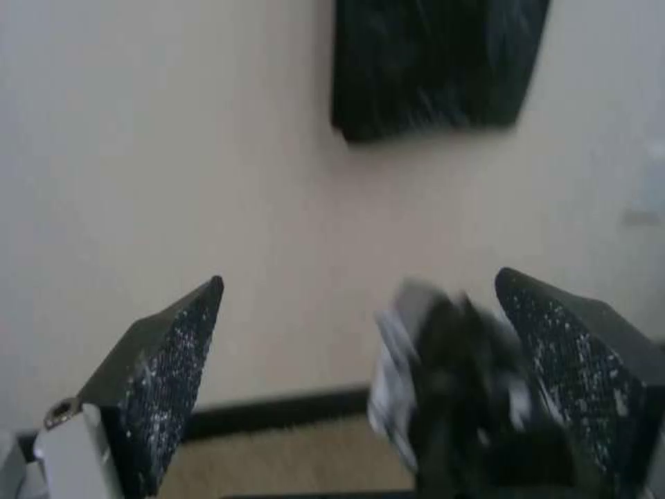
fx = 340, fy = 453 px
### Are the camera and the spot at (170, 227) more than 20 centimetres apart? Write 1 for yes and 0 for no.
1

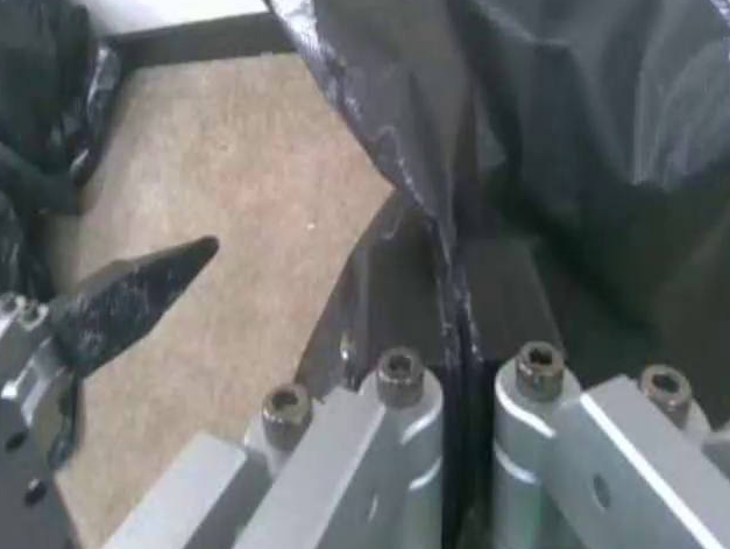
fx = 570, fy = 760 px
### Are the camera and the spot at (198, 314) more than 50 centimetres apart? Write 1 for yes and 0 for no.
1

